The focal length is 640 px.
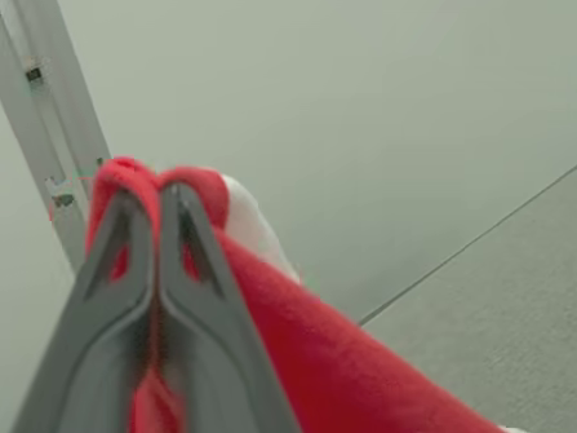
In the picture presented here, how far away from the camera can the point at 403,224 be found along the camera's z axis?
92.4cm

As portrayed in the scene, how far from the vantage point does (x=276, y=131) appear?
0.74m

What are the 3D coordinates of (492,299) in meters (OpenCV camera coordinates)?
(0.169, 0.069, 0.602)

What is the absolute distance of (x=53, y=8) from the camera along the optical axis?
539mm

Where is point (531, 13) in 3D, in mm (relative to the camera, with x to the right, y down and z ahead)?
(321, -276, 928)

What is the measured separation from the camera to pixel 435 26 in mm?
831

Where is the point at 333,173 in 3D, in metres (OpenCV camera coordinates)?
(0.053, -0.054, 0.814)

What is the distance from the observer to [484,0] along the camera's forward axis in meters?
0.87

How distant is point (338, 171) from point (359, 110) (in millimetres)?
78

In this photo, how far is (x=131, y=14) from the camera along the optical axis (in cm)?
58.4

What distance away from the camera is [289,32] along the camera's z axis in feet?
2.30

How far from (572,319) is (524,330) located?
36mm

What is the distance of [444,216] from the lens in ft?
3.19

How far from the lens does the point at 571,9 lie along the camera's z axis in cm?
97.7

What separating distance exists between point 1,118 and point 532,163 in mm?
799
